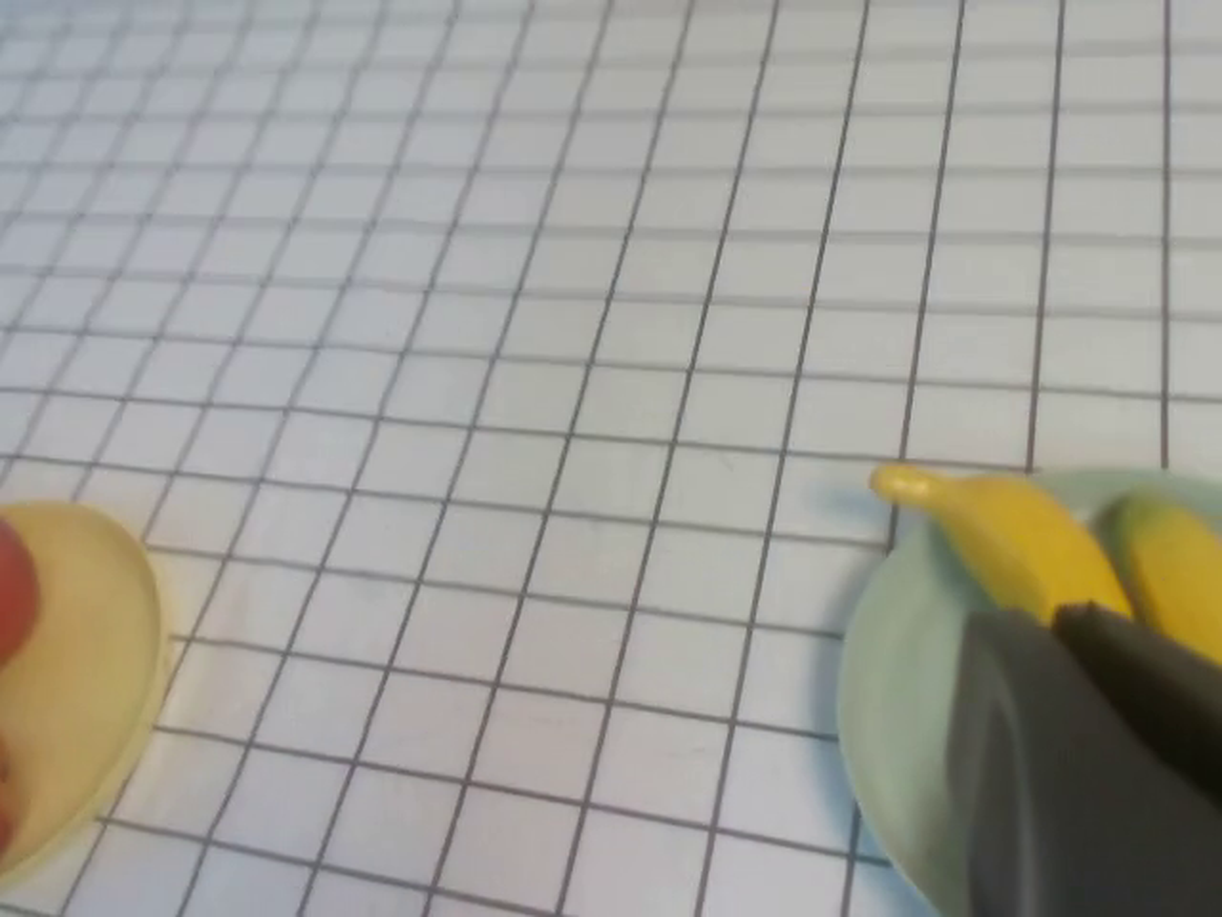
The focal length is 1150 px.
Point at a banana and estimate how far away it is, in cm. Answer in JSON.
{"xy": [1037, 562], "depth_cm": 39.7}
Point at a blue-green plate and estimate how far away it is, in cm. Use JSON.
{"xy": [919, 600], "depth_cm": 44.1}
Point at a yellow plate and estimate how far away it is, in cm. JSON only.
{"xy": [83, 686], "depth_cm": 52.4}
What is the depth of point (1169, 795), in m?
0.074
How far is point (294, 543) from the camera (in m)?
0.539
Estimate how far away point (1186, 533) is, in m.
0.401
